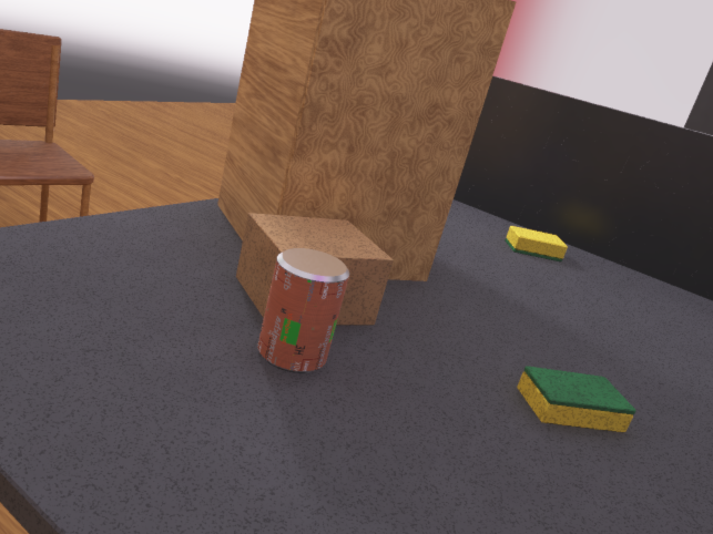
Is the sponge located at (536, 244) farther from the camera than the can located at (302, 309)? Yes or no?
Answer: Yes
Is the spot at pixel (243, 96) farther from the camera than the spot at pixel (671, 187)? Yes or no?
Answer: No
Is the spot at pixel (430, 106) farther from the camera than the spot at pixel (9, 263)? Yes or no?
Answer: Yes
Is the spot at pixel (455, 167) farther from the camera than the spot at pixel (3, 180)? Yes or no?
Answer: No
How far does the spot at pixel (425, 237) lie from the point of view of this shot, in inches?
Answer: 37.9
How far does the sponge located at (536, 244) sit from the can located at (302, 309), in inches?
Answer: 28.4
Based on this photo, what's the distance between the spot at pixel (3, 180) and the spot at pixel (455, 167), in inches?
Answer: 65.1
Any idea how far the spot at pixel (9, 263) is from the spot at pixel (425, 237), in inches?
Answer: 21.5
